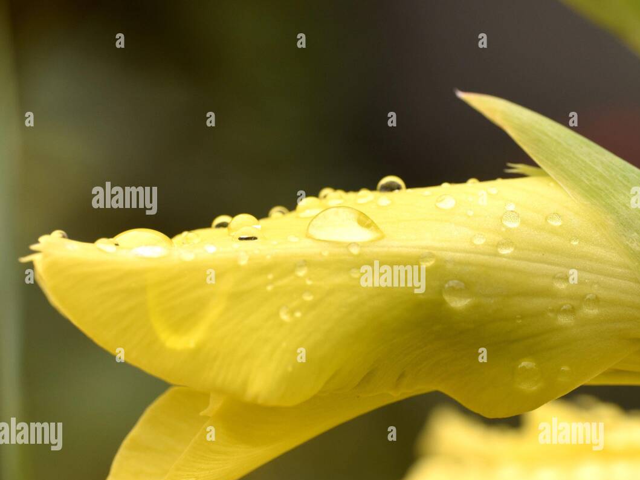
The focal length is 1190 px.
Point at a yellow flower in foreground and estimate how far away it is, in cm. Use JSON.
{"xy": [348, 327], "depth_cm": 9.5}
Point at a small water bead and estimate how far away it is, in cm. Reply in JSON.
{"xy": [343, 227], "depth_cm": 9.8}
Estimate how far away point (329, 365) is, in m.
0.095
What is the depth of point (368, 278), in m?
0.096
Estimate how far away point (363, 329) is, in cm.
9.6
